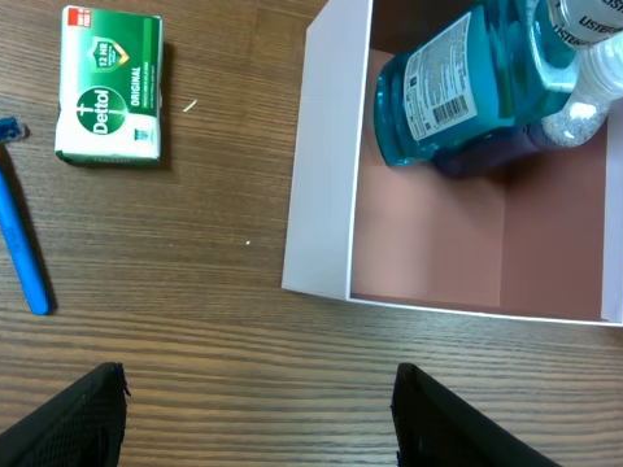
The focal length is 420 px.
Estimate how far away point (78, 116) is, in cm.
23.3
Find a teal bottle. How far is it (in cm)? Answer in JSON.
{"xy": [484, 79], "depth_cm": 22.0}
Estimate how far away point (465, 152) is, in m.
0.281
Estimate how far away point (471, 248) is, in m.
0.335
